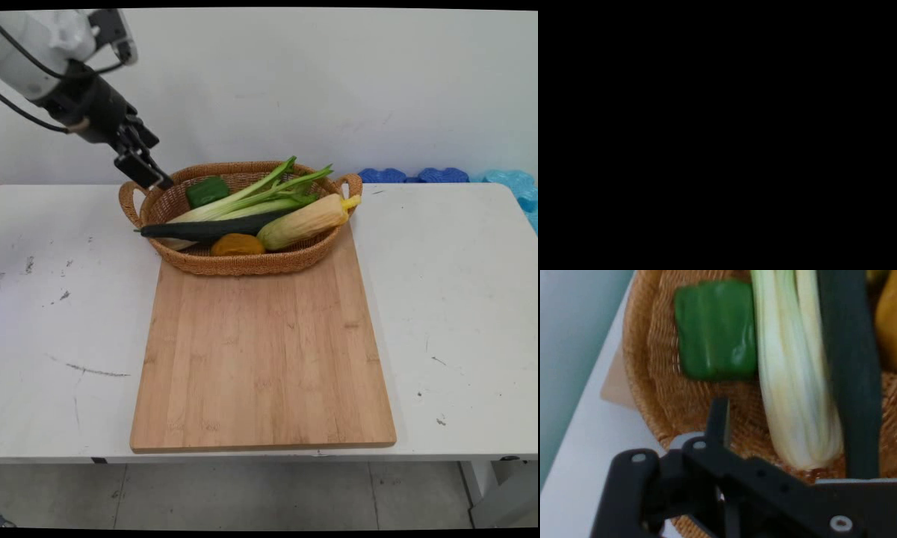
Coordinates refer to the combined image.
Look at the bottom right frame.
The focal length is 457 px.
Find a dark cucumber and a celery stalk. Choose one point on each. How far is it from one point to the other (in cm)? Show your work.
Dark cucumber: pixel (850, 340), depth ~ 32.8 cm
Celery stalk: pixel (790, 379), depth ~ 33.7 cm
Offset across the image ~ 5.1 cm
Depth offset = 33.7 - 32.8 = 0.9 cm
Total distance = sqrt(offset across the image**2 + depth offset**2) = sqrt(5.1**2 + 0.9**2) = 5.2 cm
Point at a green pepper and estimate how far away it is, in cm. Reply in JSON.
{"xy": [715, 330], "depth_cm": 34.6}
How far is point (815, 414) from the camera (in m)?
0.33
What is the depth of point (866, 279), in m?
0.36
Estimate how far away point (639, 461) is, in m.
0.13
